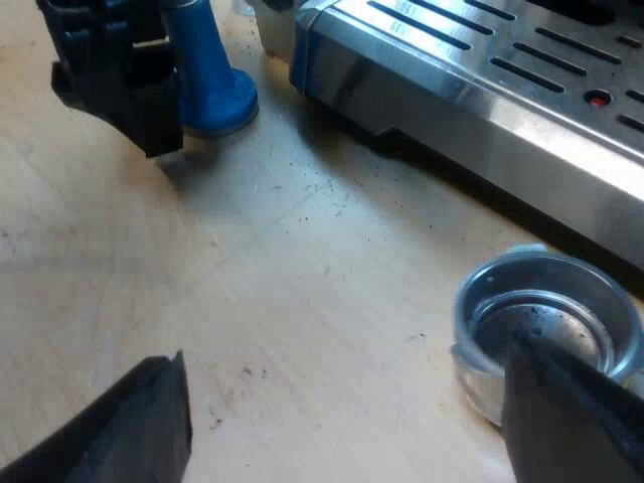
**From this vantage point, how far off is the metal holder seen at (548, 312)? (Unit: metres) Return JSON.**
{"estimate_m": 0.232}

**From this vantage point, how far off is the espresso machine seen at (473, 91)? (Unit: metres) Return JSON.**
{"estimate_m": 0.258}

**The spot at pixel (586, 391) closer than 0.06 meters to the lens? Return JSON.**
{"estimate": false}

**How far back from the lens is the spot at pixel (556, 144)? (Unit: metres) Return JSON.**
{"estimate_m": 0.237}

